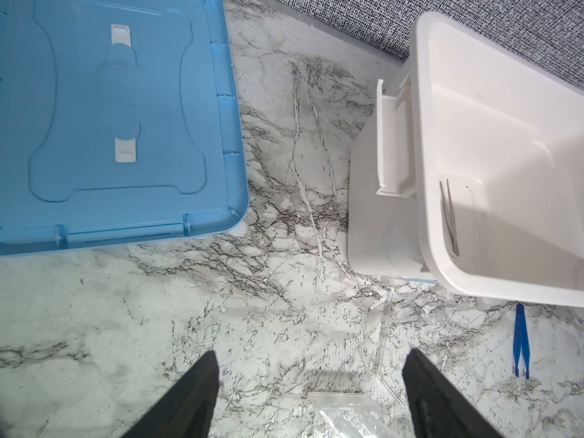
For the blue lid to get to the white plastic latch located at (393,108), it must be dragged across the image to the right.
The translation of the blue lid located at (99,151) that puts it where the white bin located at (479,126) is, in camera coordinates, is 45.4 centimetres right, 5.5 centimetres up and 8.1 centimetres forward.
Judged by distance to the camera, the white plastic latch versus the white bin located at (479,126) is closer.
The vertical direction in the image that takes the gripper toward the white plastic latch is up.
